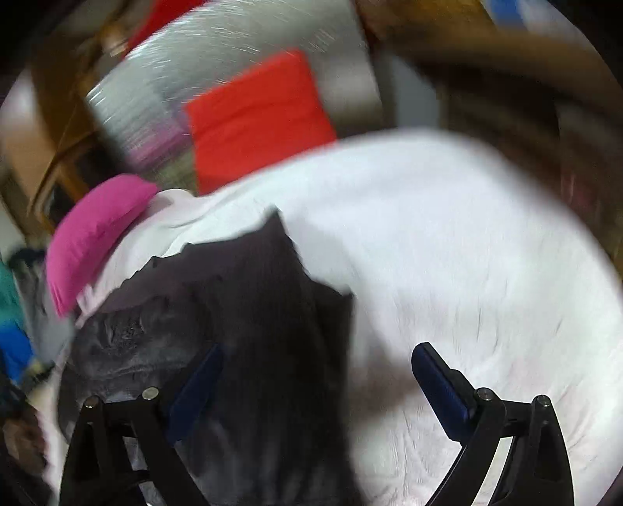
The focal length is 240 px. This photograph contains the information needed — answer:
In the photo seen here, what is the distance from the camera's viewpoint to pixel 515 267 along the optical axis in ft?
0.54

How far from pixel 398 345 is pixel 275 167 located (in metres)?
0.43

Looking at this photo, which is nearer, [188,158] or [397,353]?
[397,353]

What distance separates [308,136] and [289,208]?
0.26 metres

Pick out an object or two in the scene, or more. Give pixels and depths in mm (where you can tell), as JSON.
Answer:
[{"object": "bedspread", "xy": [467, 253], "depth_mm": 191}, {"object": "garment", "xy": [273, 311]}]

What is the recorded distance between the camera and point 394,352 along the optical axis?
16.0 cm

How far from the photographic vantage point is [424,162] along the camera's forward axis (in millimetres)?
317

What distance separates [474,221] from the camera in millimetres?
212

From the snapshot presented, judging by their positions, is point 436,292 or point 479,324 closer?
point 479,324

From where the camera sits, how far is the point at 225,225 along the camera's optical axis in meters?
0.36

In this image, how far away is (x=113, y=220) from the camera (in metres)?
0.33

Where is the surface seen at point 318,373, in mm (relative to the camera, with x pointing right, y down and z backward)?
(1, 62, -138)

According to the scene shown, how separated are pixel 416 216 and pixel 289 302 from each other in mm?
167

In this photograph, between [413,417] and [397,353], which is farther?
[397,353]

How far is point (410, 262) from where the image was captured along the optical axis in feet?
0.68

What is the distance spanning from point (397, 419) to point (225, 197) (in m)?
0.46

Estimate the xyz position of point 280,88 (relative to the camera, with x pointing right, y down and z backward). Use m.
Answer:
(-0.088, -0.450, -0.452)

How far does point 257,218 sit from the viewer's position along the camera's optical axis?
0.34 m
